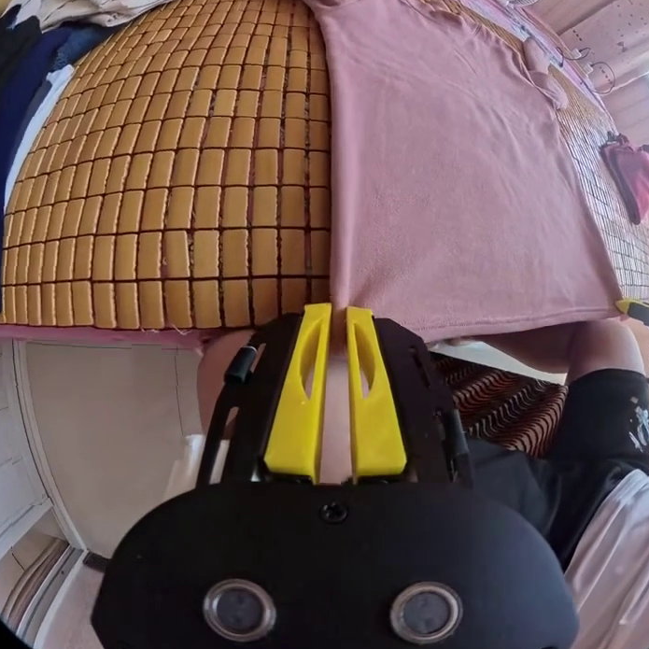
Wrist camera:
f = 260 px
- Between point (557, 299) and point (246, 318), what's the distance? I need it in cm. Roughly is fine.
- That's roughly 43 centimeters.
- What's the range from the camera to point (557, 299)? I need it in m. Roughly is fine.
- It's 0.30 meters away.
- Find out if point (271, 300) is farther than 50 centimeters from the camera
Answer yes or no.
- No
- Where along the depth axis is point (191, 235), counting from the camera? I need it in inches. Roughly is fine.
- It's roughly 8 inches from the lens.
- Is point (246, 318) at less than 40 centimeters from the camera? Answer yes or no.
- Yes
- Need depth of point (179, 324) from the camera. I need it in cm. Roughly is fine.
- It's 21 centimeters away.
